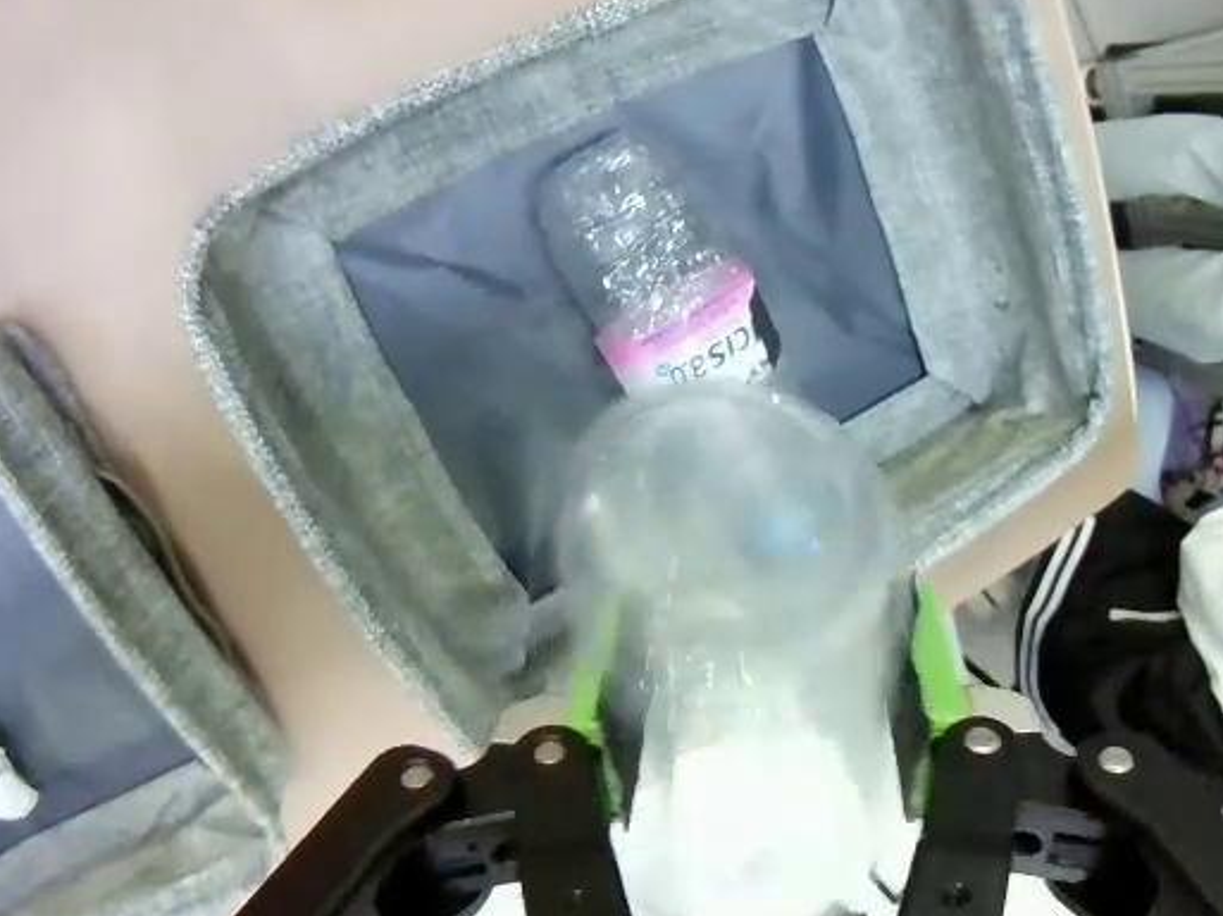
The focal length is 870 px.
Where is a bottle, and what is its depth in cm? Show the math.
Position in the image: (666, 296)
Edge pixels: (582, 308), (715, 243)
Span in the image = sqrt((715 - 582)^2 + (308 - 243)^2) = 148 px
True span ≈ 5.0 cm
Depth = focal length * true span / span in the image = 870 * 5.0 / 148 = 29.4 cm
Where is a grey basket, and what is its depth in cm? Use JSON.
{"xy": [840, 79], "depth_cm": 33.1}
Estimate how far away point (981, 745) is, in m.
0.10
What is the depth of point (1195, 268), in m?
1.11
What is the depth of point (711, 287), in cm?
28.4
